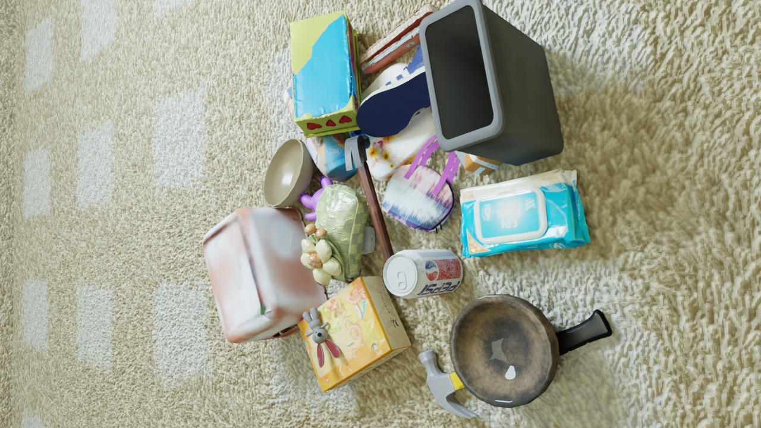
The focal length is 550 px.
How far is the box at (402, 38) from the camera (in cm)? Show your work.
Opposite edges: (360, 67), (434, 10)
Actual size ≈ 17.3 cm
Size in the image = √((434 - 360)² + (67 - 10)²) = 93 px
Depth = focal length × actual size / size in the image = 550 × 17.3 / 93 = 102.3 cm
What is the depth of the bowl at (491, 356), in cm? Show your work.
Opposite edges: (504, 294), (504, 407)
Actual size ≈ 16.8 cm
Size in the image = 407 - 294 = 113 px
Depth = focal length × actual size / size in the image = 550 × 16.8 / 113 = 81.8 cm
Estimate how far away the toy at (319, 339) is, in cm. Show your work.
Opposite edges: (312, 307), (335, 357)
Actual size ≈ 10.1 cm
Size in the image = √((335 - 312)² + (357 - 307)²) = 55 px
Depth = focal length × actual size / size in the image = 550 × 10.1 / 55 = 101.0 cm
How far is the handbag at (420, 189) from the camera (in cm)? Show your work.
Opposite edges: (454, 151), (407, 226)
Actual size ≈ 15.4 cm
Size in the image = √((454 - 407)² + (226 - 151)²) = 89 px
Depth = focal length × actual size / size in the image = 550 × 15.4 / 89 = 95.2 cm
